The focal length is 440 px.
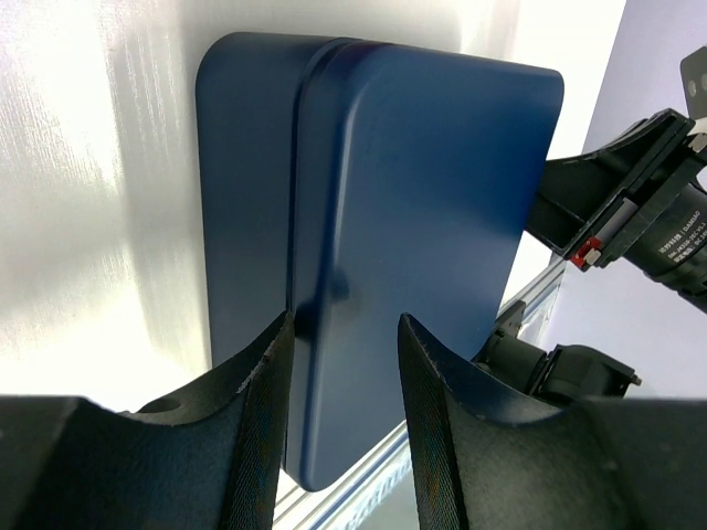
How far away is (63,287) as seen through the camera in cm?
13.9

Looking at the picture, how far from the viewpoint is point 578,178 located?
0.27 metres

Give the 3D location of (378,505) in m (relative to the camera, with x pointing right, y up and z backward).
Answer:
(0.024, -0.244, -0.442)

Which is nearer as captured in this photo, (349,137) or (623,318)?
(349,137)

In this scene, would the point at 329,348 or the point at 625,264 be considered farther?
the point at 625,264

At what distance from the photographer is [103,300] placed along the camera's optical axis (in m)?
0.15

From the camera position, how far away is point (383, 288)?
0.532ft

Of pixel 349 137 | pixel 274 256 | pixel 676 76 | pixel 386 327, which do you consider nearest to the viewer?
pixel 349 137

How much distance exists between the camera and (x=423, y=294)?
0.19 meters

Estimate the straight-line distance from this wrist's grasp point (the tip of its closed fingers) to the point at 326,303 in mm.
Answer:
13

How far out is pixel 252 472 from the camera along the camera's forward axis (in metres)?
0.08

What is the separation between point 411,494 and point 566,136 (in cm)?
45.5

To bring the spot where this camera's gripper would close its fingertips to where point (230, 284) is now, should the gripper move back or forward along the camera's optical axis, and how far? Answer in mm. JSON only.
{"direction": "forward", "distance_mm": 22}

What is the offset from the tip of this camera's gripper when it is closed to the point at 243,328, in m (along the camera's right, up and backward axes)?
(-0.041, -0.006, -0.024)

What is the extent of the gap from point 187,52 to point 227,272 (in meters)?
0.08

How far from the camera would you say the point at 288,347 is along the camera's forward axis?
124 millimetres

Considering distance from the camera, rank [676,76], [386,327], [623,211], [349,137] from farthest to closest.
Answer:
1. [676,76]
2. [623,211]
3. [386,327]
4. [349,137]

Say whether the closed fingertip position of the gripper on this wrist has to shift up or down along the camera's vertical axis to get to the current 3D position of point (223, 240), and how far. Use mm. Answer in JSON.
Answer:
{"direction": "up", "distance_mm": 29}

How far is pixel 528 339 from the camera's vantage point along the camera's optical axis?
0.71 metres

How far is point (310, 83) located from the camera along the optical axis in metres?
0.12

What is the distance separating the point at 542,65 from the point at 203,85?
0.33 m

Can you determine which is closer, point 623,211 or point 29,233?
point 29,233

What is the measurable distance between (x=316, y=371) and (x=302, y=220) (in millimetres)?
55

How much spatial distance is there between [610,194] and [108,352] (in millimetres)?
273

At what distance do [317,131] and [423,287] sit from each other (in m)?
0.09

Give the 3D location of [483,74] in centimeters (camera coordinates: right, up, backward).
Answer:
(4.8, 7.3, -16.2)

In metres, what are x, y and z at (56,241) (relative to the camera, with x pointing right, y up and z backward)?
(-0.092, 0.008, -0.133)
